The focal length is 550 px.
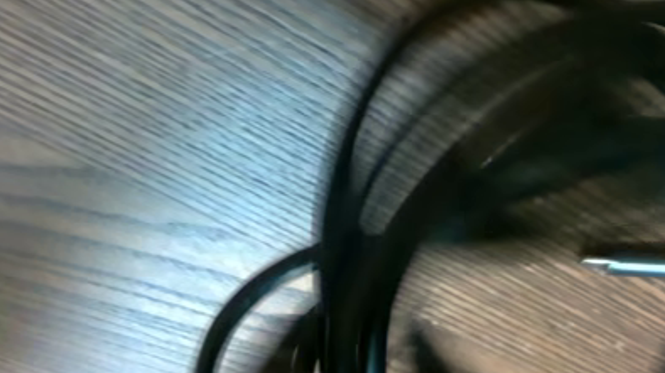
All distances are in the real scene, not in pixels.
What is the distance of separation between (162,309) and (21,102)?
91 mm

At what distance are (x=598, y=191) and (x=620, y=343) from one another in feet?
0.238

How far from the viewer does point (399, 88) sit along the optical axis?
0.485 feet

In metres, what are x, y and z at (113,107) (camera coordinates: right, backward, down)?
(-0.064, -0.164, -0.024)

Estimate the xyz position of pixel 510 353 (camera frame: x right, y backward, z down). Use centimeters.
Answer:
(6.8, -20.8, 6.3)

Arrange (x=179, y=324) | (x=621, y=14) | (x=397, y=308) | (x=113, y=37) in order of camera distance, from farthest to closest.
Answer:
(x=179, y=324), (x=397, y=308), (x=113, y=37), (x=621, y=14)

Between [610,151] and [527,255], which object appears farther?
[527,255]

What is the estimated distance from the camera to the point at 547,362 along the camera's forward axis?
0.208m

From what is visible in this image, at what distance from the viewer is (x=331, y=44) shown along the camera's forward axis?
14.4 centimetres

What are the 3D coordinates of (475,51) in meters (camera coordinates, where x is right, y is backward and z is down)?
(0.037, -0.139, -0.035)

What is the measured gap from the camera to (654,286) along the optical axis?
0.180 meters

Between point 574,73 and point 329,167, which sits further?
point 329,167

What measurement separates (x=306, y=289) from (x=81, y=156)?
0.286 ft

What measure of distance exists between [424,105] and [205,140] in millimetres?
66

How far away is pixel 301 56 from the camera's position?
0.481ft

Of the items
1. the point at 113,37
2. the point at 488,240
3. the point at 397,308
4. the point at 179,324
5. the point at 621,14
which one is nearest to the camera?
the point at 621,14

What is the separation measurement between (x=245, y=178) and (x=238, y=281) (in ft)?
0.152

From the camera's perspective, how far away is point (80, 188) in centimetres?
18.4

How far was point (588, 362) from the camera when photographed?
207mm

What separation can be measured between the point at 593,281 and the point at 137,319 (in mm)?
169

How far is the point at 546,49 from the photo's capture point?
0.446 feet

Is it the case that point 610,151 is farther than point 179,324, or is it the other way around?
point 179,324

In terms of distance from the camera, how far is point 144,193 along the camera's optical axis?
0.596ft
